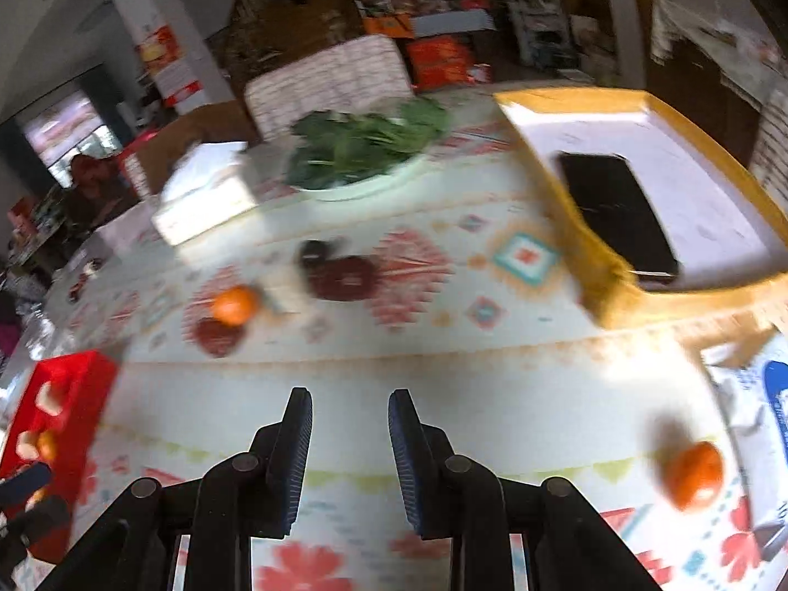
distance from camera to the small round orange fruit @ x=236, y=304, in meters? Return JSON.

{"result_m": 0.249}

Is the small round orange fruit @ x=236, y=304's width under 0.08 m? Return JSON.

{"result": true}

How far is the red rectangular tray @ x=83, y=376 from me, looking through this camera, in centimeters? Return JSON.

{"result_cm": 25.9}

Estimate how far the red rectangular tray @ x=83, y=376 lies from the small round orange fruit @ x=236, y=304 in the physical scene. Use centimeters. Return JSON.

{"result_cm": 19.3}

